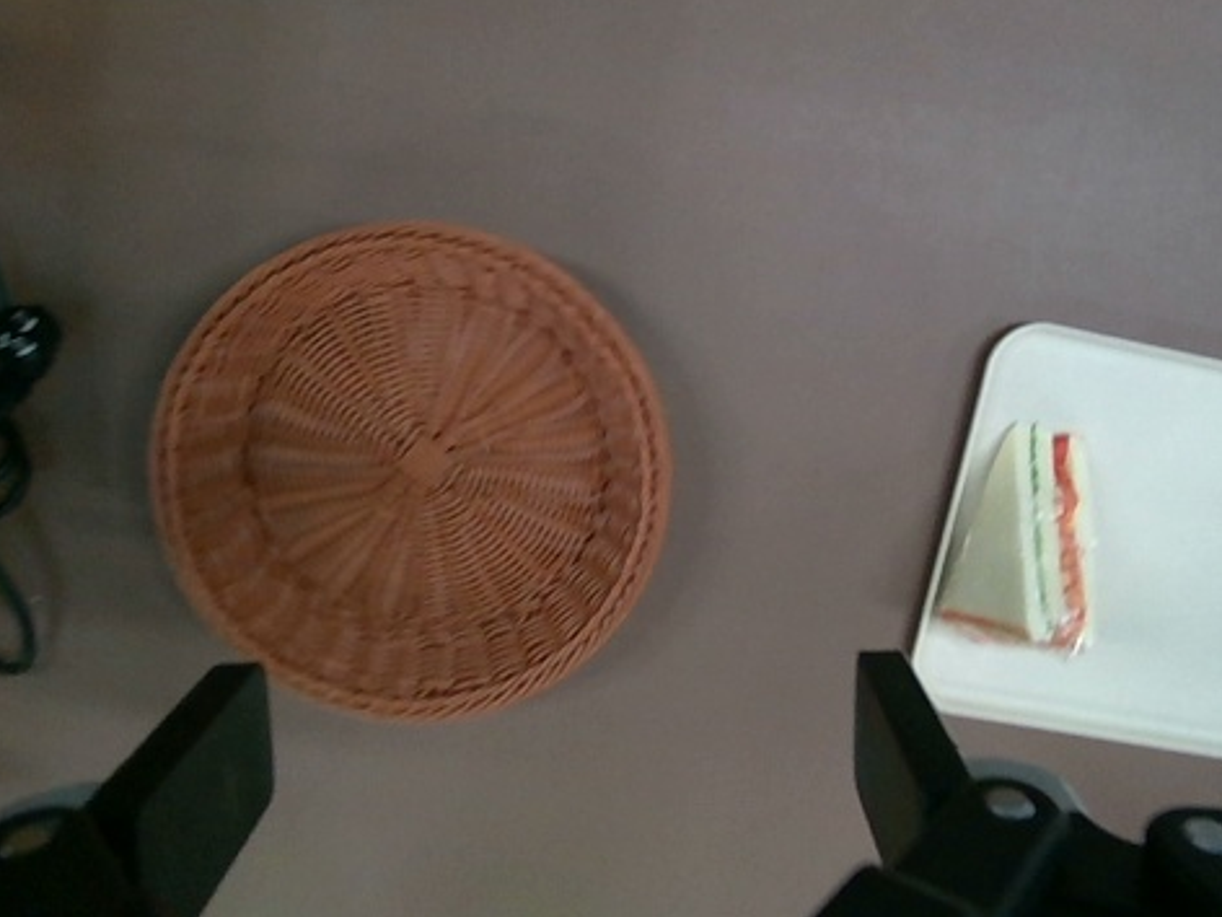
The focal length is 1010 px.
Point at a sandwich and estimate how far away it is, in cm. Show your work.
Pixel: (1026, 545)
Opposite edges: (1007, 640), (1059, 434)
Span in the image = sqrt((1059 - 1007)^2 + (640 - 434)^2) = 212 px
Real span ≈ 13.5 cm
Depth = focal length * real span / span in the image = 1010 * 13.5 / 212 = 64.3 cm
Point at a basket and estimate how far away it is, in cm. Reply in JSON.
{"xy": [410, 464], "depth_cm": 61.4}
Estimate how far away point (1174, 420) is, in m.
0.656
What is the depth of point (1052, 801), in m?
0.106
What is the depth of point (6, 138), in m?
0.587
